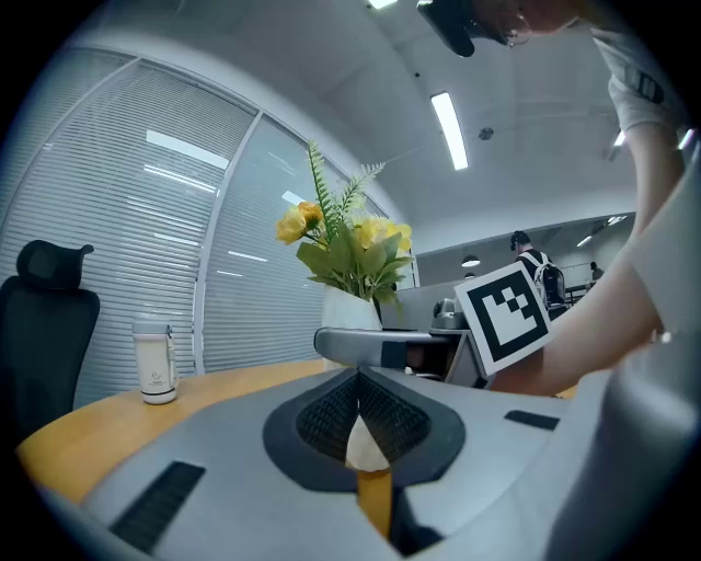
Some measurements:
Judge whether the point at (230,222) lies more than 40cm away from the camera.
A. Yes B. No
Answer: A
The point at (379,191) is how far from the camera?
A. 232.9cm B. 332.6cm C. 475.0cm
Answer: A
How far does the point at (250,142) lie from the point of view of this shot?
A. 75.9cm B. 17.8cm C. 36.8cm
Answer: A
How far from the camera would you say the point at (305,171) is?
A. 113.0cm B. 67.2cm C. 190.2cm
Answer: A
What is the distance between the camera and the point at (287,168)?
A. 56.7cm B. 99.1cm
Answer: B
